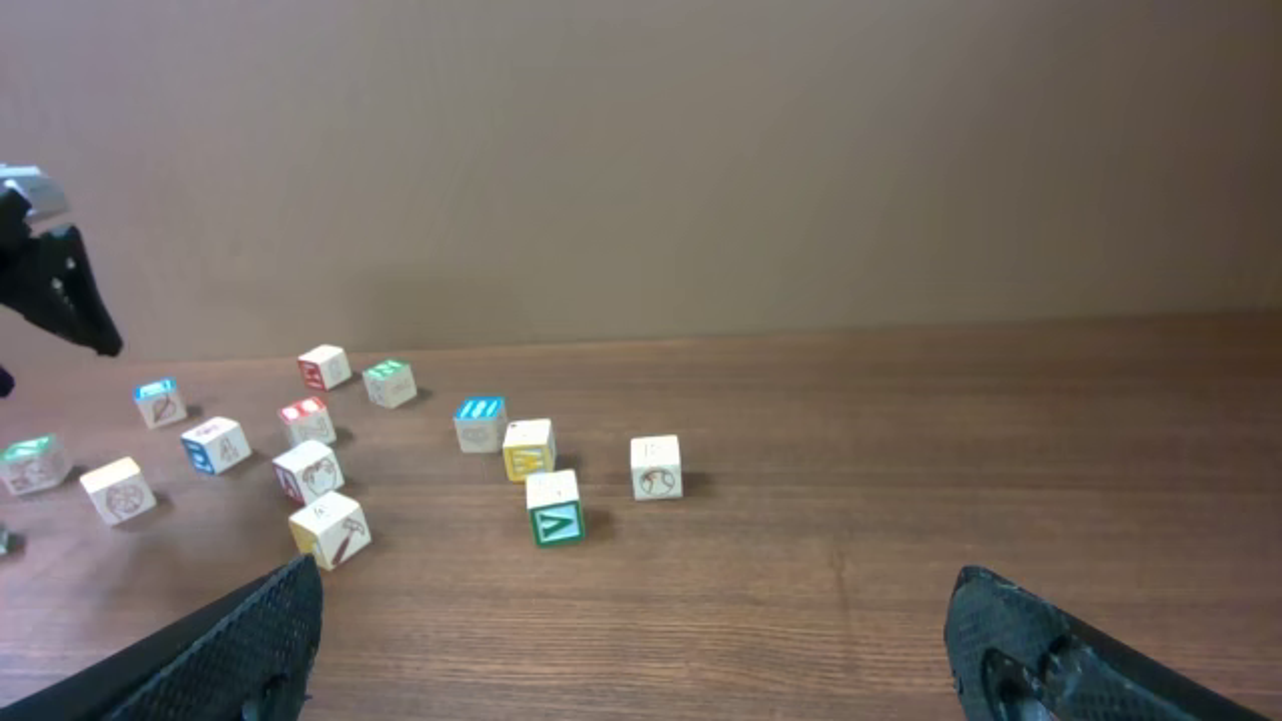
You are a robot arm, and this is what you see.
Q1. To place the small wooden cube located at (327, 527) at the green-faced cube located at (33, 461), which direction across the image would it travel, left or right?
A1. Left

Q2. Is the 0.09 m finger gap wide enough to fit the small wooden cube located at (327, 527)? Return a boolean.
A2. True

